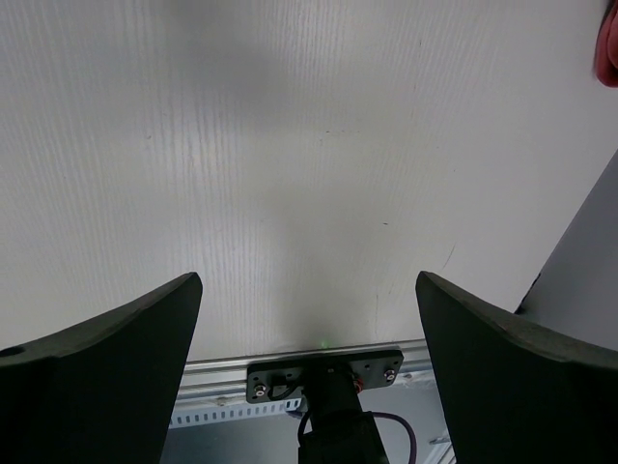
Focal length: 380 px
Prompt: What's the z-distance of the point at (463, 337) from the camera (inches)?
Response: 4.2 inches

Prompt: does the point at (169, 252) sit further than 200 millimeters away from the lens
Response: Yes

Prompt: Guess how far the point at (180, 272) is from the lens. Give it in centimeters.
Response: 34.0 centimeters

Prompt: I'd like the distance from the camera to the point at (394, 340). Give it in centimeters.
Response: 47.9 centimeters

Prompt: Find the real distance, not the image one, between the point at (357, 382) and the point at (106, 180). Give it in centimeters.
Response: 38.5 centimeters

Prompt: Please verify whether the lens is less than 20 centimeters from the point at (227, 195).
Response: No

